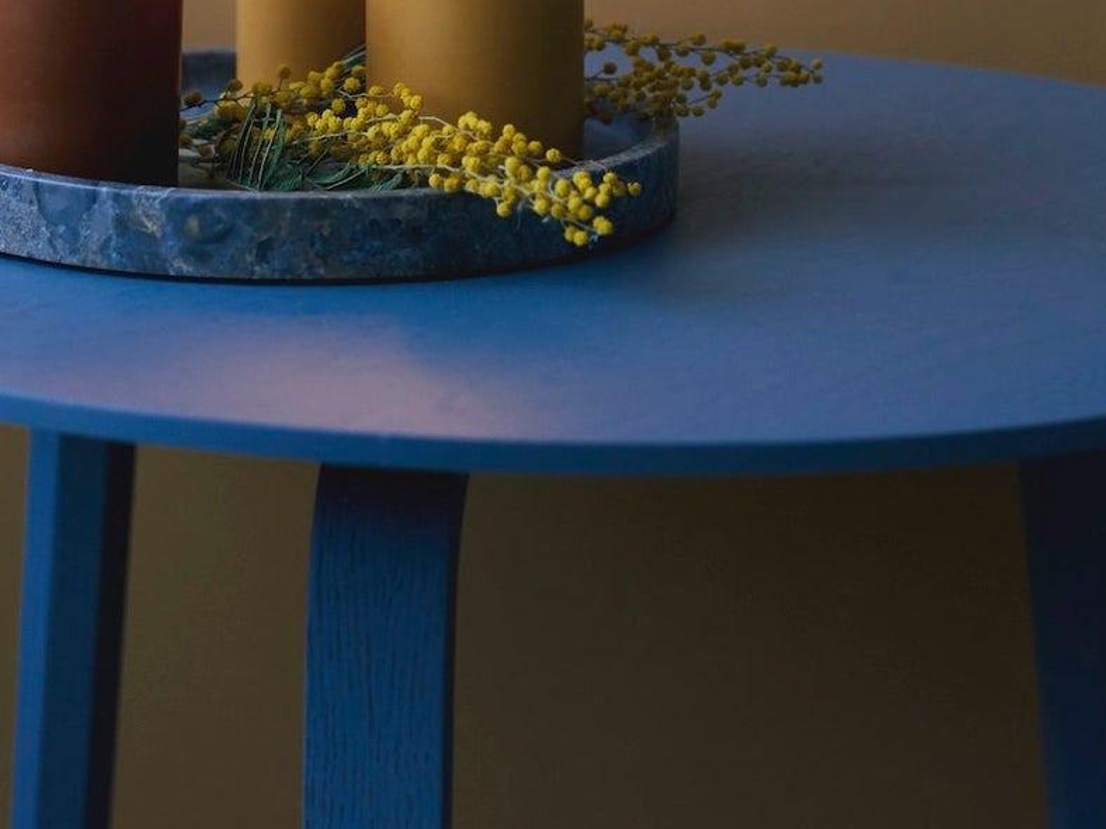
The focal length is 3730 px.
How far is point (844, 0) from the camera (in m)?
1.685
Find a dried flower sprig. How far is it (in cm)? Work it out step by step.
Pixel: (388, 145)
Opposite edges: (185, 105), (640, 190)
Size in the image = sqrt((640 - 185)^2 + (190 - 105)^2) = 463 px
Actual size ≈ 14.9 cm
Distance from the camera = focal length * actual size / size in the image = 3730 * 14.9 / 463 = 120.0 cm
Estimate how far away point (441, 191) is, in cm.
117.5
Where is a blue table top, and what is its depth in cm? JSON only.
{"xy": [623, 349], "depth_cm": 110.6}
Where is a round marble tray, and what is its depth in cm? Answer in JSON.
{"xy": [253, 218], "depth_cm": 117.0}
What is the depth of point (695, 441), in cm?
102.5
